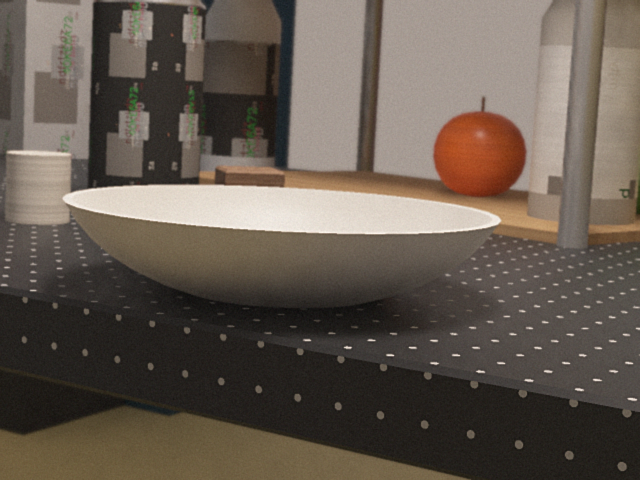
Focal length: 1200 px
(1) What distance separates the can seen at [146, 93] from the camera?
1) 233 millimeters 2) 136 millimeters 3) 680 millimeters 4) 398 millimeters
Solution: 3) 680 millimeters
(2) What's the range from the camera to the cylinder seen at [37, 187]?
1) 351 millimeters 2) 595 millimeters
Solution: 2) 595 millimeters
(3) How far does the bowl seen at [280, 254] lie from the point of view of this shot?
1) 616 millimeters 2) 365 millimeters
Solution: 2) 365 millimeters
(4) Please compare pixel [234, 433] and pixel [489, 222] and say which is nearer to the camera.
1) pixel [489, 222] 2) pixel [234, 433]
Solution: 1) pixel [489, 222]
